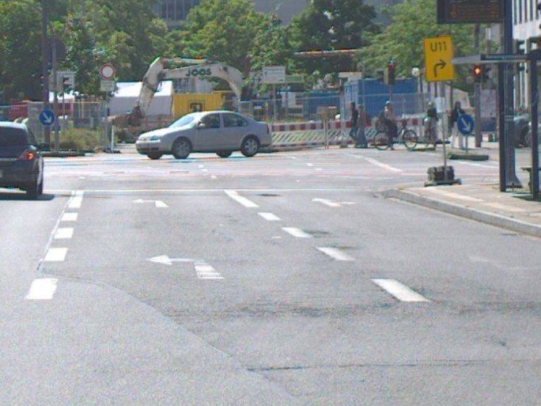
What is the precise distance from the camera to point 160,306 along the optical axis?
21.6 meters

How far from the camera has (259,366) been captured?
55.2ft

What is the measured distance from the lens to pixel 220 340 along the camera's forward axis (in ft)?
61.2

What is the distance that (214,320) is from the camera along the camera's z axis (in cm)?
2010

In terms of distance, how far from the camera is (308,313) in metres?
21.3

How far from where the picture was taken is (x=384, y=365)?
16671 mm

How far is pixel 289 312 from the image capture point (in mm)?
21301

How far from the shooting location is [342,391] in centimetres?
1535

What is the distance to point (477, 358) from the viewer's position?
56.8 feet

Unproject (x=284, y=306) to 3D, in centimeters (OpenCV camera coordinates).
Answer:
(11, 83, 2189)
